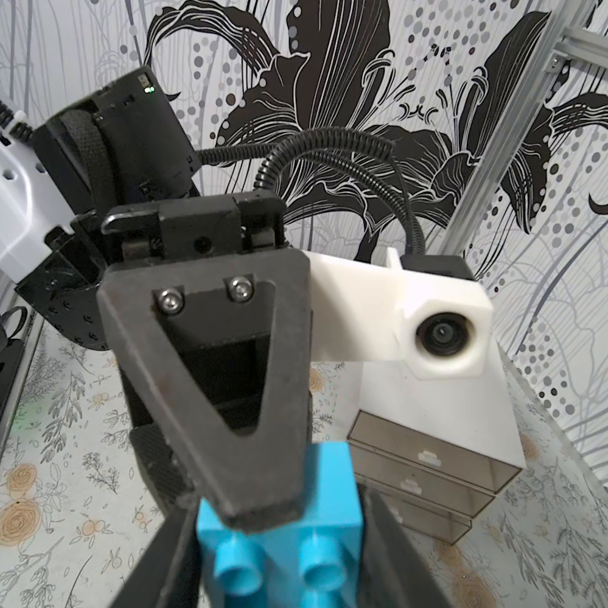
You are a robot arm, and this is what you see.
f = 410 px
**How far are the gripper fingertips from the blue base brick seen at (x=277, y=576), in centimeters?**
1.7

